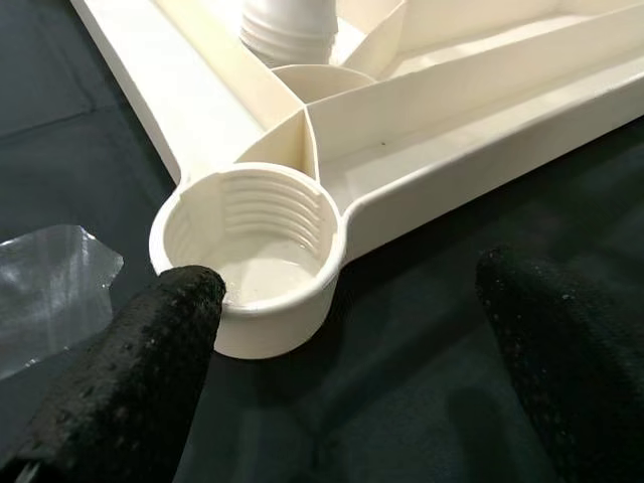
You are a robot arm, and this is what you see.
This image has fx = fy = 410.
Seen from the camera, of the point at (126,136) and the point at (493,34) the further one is the point at (493,34).
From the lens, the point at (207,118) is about 19 centimetres away.
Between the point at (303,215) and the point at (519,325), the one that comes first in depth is the point at (519,325).
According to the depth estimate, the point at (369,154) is 20 centimetres from the camera.
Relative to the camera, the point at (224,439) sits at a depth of 11 centimetres.
